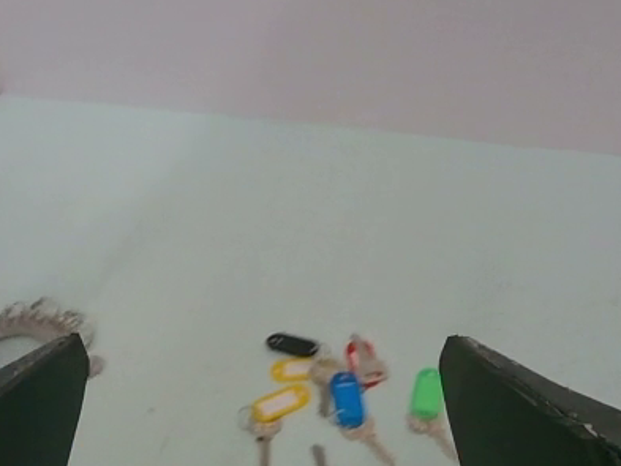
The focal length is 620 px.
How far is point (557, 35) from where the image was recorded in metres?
0.634

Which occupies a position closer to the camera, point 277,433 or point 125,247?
point 277,433

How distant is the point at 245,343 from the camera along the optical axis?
20.82 inches

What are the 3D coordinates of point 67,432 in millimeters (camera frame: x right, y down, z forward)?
(-54, 44, 130)

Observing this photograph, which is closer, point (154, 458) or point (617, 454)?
point (617, 454)

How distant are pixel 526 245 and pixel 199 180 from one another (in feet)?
1.198

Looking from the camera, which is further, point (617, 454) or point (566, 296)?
point (566, 296)

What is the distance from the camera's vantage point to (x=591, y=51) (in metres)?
0.632

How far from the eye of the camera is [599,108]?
663 millimetres

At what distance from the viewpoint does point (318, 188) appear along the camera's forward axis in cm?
69.0

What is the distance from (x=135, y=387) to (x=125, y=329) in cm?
7.1

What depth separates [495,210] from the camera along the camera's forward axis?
2.082ft

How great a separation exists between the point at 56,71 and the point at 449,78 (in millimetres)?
571

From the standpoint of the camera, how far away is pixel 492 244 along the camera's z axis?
598 millimetres

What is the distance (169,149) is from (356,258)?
31.7 centimetres

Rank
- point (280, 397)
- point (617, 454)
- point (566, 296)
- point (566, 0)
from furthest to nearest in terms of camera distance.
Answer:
point (566, 0), point (566, 296), point (280, 397), point (617, 454)

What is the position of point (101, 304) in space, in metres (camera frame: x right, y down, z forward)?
(-0.201, 0.069, 0.580)

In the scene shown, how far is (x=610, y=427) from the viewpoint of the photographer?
9.0 centimetres

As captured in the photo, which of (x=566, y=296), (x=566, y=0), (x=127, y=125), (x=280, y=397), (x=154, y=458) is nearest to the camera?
(x=154, y=458)

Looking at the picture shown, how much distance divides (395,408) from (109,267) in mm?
326

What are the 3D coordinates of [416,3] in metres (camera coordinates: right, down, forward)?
(0.108, -0.235, 0.663)

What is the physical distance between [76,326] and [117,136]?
1.123ft

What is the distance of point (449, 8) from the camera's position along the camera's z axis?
0.654 meters
